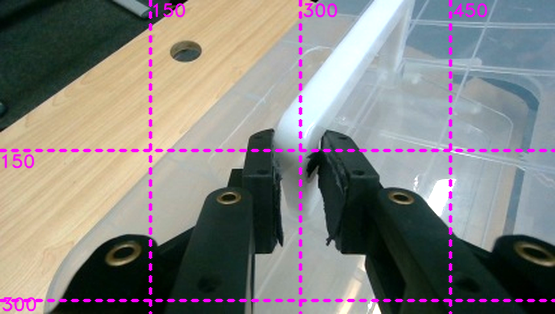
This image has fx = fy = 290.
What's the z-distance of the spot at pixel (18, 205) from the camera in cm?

31.9 centimetres

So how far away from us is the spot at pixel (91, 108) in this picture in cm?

38.7 centimetres

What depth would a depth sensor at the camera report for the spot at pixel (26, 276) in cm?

28.7 centimetres

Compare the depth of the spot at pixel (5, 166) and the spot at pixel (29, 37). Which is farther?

the spot at pixel (29, 37)

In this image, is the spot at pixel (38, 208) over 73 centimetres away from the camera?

no

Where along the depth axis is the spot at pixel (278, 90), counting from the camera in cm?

43.3 centimetres

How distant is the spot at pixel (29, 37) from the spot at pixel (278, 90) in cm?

149.2 centimetres

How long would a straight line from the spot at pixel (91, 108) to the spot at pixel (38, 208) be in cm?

14.2 centimetres

